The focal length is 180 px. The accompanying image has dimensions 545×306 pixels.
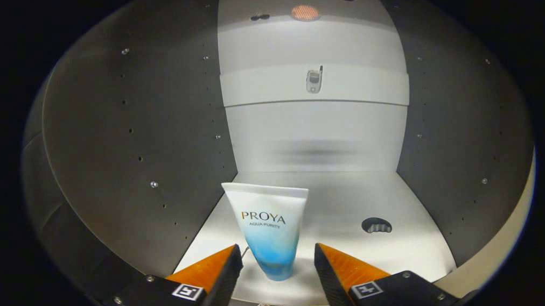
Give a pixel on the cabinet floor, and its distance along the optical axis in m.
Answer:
(340,225), 0.199 m

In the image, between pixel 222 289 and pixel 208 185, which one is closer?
pixel 222 289

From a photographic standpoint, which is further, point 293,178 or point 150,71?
point 293,178

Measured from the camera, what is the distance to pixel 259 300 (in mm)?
111

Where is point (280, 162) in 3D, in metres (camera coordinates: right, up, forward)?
(0.016, -0.022, 0.352)

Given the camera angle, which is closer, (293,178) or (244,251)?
(244,251)

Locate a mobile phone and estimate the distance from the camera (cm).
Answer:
(313, 80), 27.5 cm

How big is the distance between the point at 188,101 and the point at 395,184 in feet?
1.228

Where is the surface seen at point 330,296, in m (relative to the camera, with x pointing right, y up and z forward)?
(0.036, -0.102, 0.070)

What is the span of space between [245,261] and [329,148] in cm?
25.8

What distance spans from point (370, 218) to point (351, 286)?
173 mm

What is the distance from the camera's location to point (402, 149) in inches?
11.04

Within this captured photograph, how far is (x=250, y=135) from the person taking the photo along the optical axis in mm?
340

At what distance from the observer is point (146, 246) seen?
0.387ft

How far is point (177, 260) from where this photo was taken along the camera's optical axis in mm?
153

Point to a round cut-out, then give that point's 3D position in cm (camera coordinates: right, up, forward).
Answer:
[377, 225], at (14.0, -10.7, 18.6)

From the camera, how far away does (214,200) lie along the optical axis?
26.9 cm

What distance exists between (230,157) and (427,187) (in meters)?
0.362

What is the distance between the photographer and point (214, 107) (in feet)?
0.942

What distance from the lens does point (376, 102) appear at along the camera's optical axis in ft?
0.865
